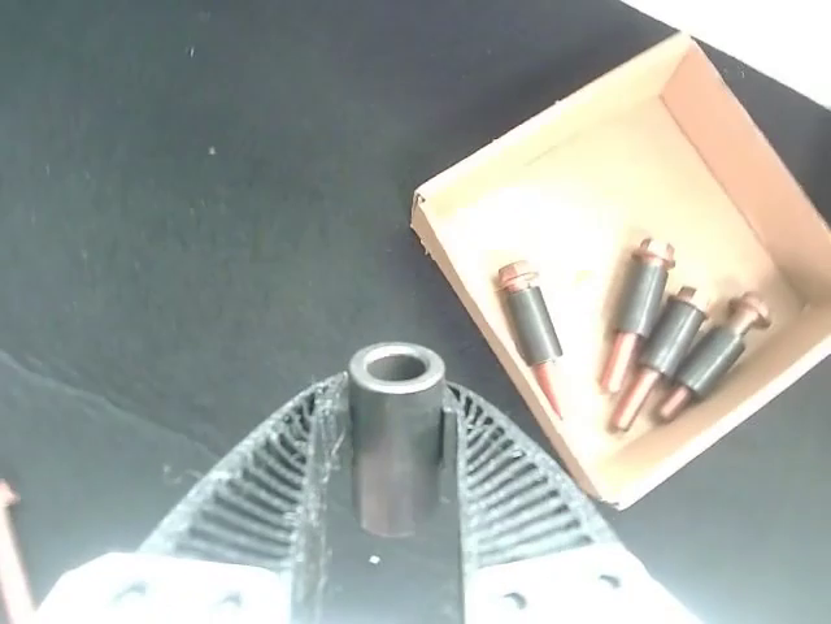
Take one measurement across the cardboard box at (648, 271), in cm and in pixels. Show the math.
True span ≈ 16.0 cm
Endpoints: (544, 111), (744, 419)
Span in pixels = √((744 − 544)² + (419 − 111)²) = 367 px
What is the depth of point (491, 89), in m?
0.322
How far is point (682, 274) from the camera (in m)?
0.299
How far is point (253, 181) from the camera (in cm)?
30.3
